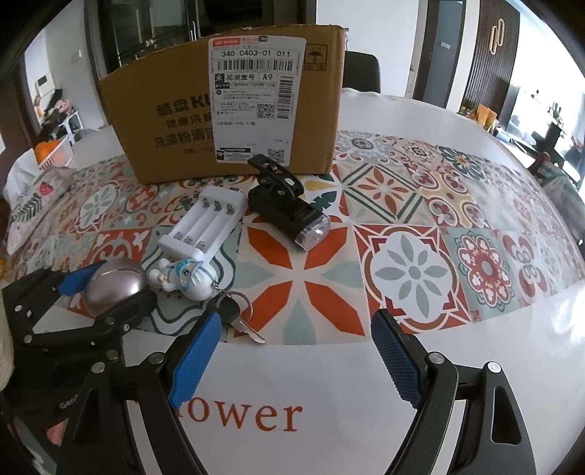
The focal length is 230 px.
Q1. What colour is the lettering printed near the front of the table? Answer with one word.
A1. Brown

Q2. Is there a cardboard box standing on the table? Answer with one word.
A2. Yes

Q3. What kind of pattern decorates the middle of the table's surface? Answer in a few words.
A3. Floral and geometric tile pattern

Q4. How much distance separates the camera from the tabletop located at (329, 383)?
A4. About 11.7cm

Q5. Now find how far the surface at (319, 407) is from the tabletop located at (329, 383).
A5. About 1.6cm

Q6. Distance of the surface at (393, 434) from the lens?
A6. About 9.4cm

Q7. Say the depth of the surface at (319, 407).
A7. About 10.9cm

